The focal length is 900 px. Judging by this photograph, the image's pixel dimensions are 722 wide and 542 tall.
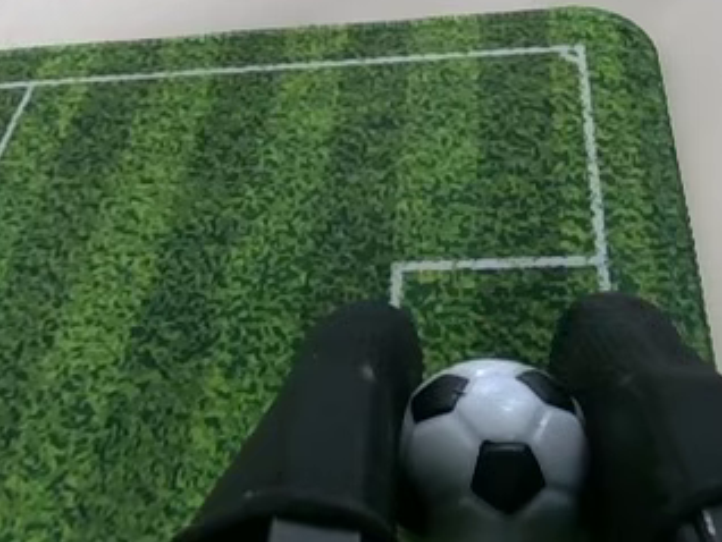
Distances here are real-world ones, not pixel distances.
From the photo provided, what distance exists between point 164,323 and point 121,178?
0.039 m

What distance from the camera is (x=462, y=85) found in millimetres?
156

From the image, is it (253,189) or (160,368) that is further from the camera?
(253,189)

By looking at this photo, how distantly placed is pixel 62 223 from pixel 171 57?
45 millimetres

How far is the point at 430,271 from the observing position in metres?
0.129

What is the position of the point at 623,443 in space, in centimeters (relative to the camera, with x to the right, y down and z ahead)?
(2.2, 1.4, 7.3)

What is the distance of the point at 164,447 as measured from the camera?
11.4 centimetres

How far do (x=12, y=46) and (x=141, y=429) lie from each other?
12.3cm

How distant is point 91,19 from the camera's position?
206 mm

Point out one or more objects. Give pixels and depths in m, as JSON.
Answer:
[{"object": "soccer ball", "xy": [491, 459], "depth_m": 0.079}]

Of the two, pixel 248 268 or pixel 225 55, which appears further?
pixel 225 55

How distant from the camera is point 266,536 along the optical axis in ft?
0.208

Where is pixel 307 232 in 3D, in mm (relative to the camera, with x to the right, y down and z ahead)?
(-8, -6, 139)

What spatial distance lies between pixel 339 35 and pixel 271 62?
0.56 inches

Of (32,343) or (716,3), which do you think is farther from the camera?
(716,3)

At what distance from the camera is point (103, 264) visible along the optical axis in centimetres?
14.3

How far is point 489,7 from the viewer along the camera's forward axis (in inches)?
6.91

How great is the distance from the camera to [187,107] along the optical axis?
166 mm
